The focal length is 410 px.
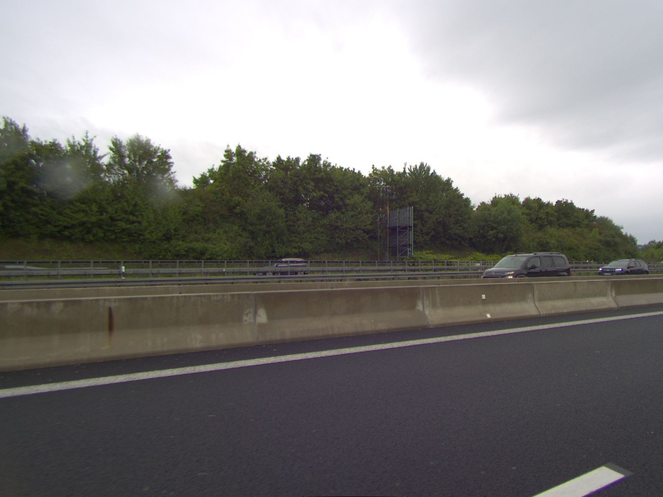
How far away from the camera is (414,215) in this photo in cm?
5789

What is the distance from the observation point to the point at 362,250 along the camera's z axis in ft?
171

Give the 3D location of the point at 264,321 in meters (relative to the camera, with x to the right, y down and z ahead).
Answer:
(-1.08, 1.14, 6.74)

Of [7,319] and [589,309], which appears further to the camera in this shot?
[589,309]

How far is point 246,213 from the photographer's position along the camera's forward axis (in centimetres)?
4619

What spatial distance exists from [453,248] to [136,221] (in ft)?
138

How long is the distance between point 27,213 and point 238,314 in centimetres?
3987

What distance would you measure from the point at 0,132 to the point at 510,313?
157 feet

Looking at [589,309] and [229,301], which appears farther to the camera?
[589,309]

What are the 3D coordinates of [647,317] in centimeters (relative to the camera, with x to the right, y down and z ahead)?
(733, 154, 902)

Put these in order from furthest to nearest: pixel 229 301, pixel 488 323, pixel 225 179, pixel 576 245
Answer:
pixel 576 245 → pixel 225 179 → pixel 488 323 → pixel 229 301

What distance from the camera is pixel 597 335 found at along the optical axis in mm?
7165

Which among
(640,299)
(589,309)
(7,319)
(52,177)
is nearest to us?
(7,319)

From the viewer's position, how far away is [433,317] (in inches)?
324

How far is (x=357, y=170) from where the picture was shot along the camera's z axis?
183ft

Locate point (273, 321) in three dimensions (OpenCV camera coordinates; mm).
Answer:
(-953, 1158, 6810)

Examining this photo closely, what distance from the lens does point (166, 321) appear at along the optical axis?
610cm

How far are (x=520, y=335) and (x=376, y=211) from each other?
4913cm

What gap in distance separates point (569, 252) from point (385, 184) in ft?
124

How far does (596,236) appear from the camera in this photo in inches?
2950

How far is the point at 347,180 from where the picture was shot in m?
50.3

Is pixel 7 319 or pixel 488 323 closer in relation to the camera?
pixel 7 319

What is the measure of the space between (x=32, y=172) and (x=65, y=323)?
40549mm
